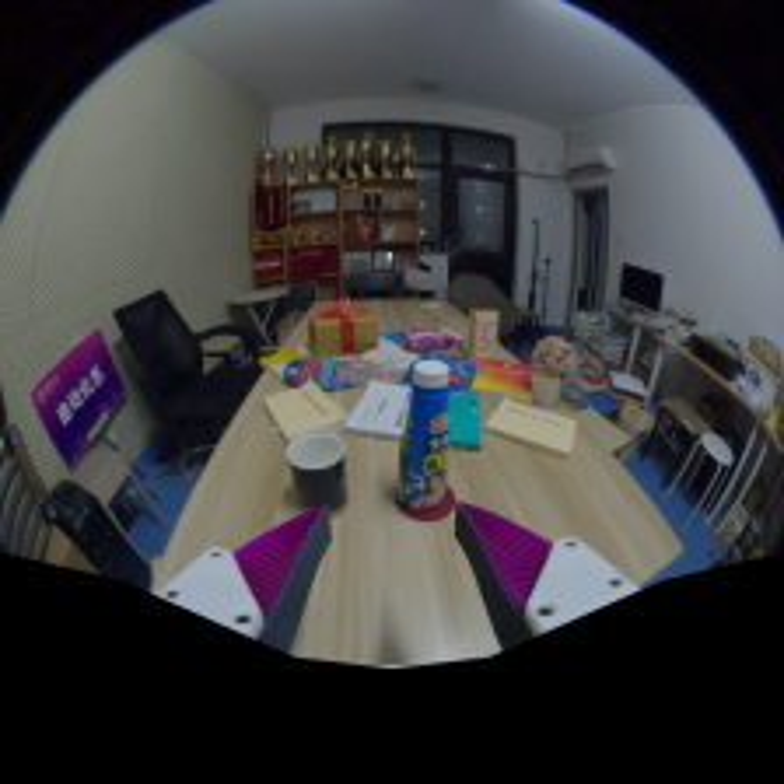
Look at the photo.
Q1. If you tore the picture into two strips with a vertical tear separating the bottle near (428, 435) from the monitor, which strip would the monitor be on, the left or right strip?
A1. right

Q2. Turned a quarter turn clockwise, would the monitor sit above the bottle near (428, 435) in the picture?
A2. no

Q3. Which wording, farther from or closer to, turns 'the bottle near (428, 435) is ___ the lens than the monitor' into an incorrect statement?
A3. farther from

